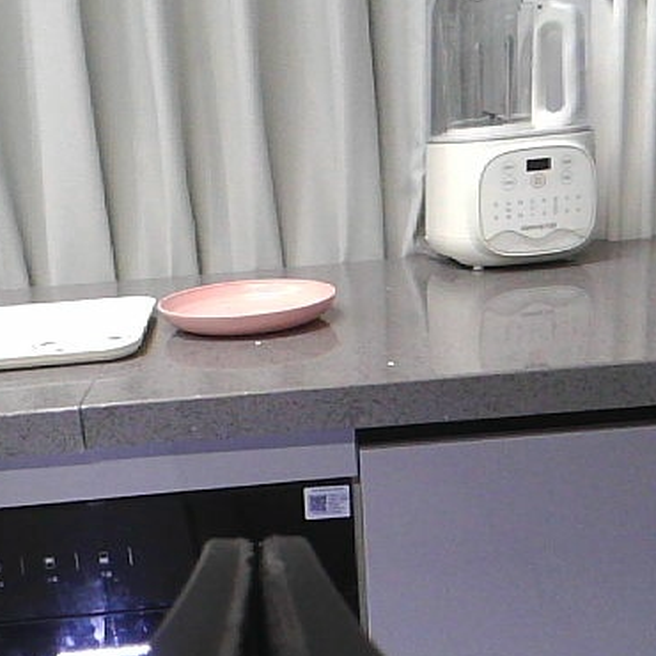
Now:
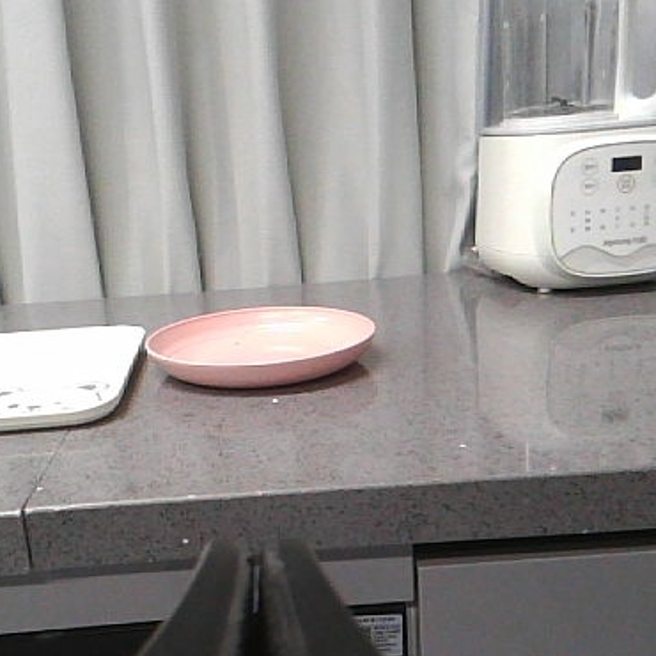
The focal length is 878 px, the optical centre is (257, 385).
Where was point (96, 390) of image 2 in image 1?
[122, 339]
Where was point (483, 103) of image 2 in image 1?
[428, 117]
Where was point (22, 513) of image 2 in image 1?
[79, 408]
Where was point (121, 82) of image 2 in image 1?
[131, 101]
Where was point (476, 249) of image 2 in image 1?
[426, 237]
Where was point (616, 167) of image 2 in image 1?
[530, 167]
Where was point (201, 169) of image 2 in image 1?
[197, 172]
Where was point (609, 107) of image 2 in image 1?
[527, 119]
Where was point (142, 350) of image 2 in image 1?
[155, 311]
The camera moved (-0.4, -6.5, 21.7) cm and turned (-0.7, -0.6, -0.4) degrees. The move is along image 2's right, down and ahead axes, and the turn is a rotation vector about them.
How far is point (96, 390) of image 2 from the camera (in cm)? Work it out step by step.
In image 1: (122, 339)
Lens distortion: small
Corrected for the turn = (122, 339) rotated by (0.7, 0.6, 0.4) degrees = (132, 327)
Disparity in y = 327 - 390 = -63 px
Pixels from centre = 327 - 385 = -58 px
Depth = (focal length * move down - pixels from centre * move ahead) / disparity = (878 * (-6.5) - (-58) * 21.7) / (-63) = (-5707 - (-1258.6)) / (-63) = -4448.4 / (-63) = 70.6 cm
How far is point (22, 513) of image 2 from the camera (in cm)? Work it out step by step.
In image 1: (79, 408)
Lens distortion: small
Corrected for the turn = (79, 408) rotated by (0.7, 0.6, 0.4) degrees = (88, 396)
Disparity in y = 396 - 513 = -117 px
Pixels from centre = 396 - 385 = 11 px
Depth = (focal length * move down - pixels from centre * move ahead) / disparity = (878 * (-6.5) - 11 * 21.7) / (-117) = (-5707 - 238.7) / (-117) = -5945.7 / (-117) = 50.8 cm
